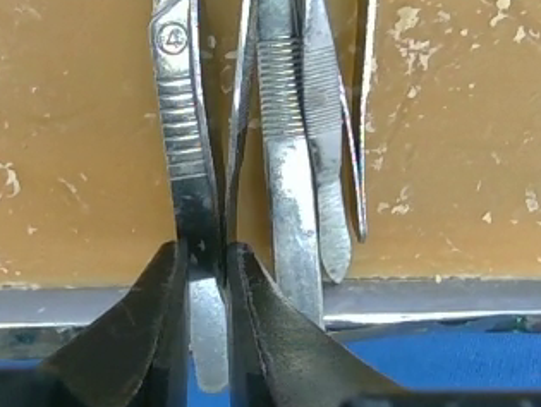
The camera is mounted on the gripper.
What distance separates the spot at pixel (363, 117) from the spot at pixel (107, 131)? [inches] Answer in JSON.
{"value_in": 2.2}
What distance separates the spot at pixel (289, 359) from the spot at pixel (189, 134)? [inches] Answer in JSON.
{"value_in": 2.7}
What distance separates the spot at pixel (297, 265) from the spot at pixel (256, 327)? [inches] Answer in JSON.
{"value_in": 2.4}
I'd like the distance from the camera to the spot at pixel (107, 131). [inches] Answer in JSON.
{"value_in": 5.6}
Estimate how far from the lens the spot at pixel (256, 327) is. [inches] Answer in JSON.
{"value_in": 3.9}
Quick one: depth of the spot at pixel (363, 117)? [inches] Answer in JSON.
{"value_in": 5.8}
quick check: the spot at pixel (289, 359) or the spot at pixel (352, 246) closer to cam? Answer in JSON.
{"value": "spot at pixel (289, 359)"}
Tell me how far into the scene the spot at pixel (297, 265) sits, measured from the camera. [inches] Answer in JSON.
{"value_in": 6.2}
